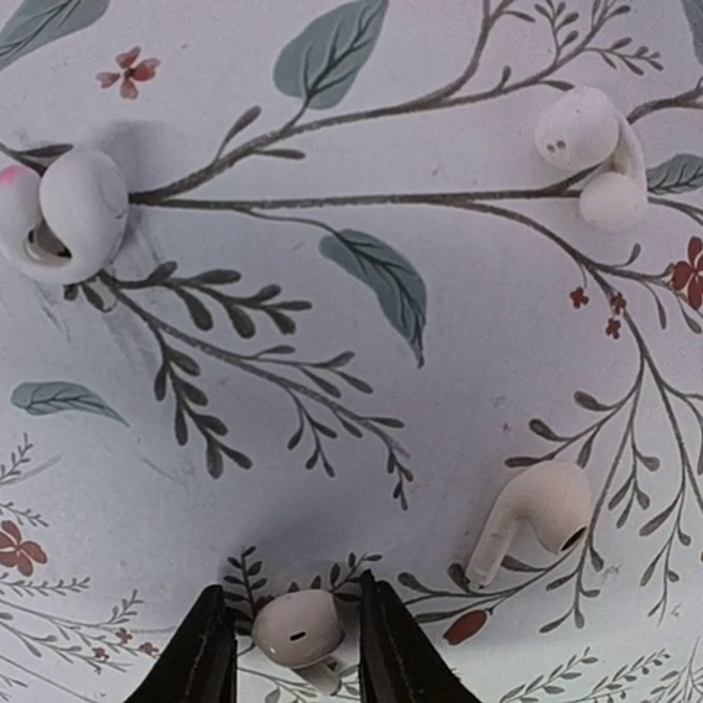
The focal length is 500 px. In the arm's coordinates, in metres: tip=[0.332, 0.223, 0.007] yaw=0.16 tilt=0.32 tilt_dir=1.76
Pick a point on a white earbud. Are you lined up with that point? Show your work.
White earbud: pixel (582, 135)
Going straight down, the gripper lands at: (295, 604)
Gap right in the picture ~ 0.050 m
Gap up in the picture ~ 0.089 m
Picture right, in the arm's axes = (cos(yaw), sin(yaw)) = (cos(0.16), sin(0.16)) = (0.987, 0.159)
Picture up, in the arm's axes = (-sin(yaw), cos(yaw)) = (-0.159, 0.987)
Move = gap right * picture right + gap up * picture up = 0.050 * (0.987, 0.159) + 0.089 * (-0.159, 0.987) = (0.035, 0.096) m
Target = tip + move = (0.332, 0.223) + (0.035, 0.096) = (0.367, 0.319) m
Distance to move = sqrt(0.035**2 + 0.096**2) = 0.102 m
Lined up (within 0.02 m)? 0.102 >= 0.02, so no
